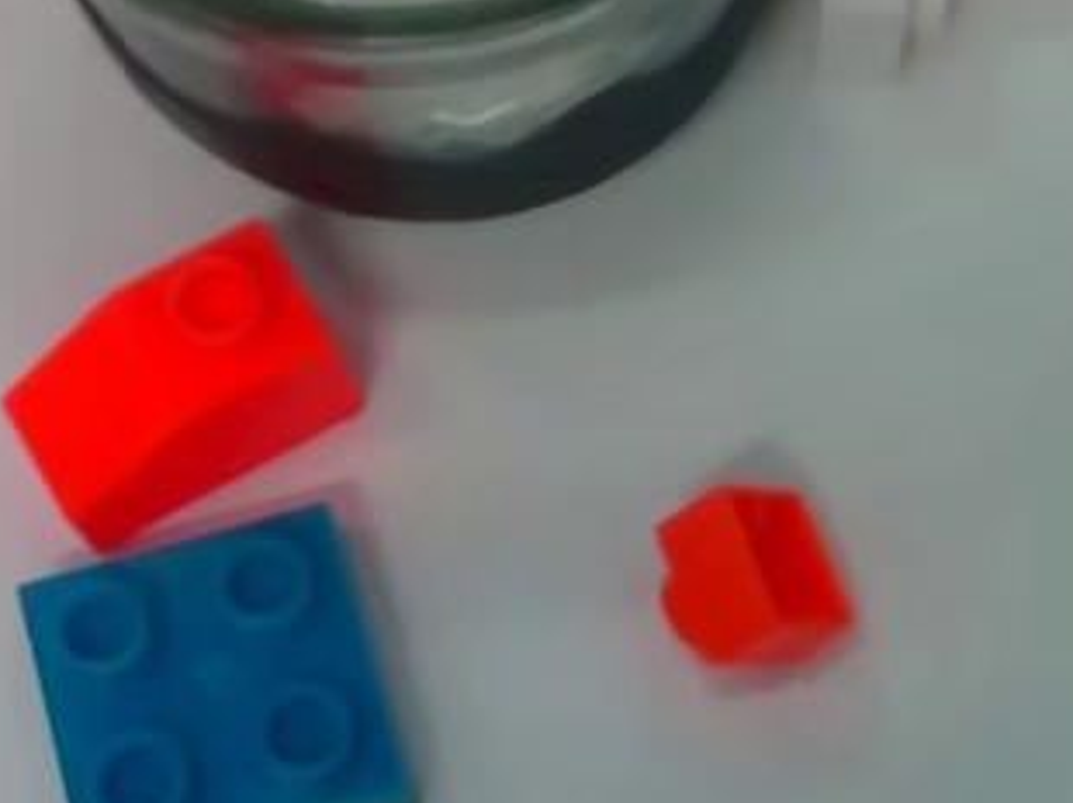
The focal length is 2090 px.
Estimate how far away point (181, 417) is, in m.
0.20
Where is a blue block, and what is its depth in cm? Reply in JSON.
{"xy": [223, 732], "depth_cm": 20.3}
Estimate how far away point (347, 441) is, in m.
0.22
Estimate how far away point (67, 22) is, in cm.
23.2
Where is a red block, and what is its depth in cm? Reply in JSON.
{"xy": [209, 368], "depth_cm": 20.4}
